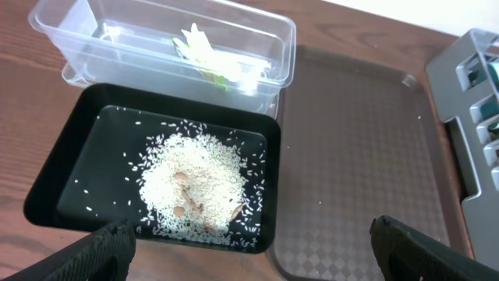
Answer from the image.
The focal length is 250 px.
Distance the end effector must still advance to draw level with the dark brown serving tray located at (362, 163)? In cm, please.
28.0 cm
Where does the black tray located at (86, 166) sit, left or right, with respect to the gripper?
left
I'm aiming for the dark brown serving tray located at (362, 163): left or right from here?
right
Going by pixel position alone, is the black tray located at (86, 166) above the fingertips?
yes
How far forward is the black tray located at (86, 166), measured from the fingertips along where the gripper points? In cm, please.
20.5 cm
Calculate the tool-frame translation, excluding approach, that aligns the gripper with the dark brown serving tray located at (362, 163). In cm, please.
18.0 cm right, 14.0 cm down
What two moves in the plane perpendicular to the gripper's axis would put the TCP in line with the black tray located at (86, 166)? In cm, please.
21.3 cm left, 10.0 cm down
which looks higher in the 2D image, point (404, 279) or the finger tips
the finger tips
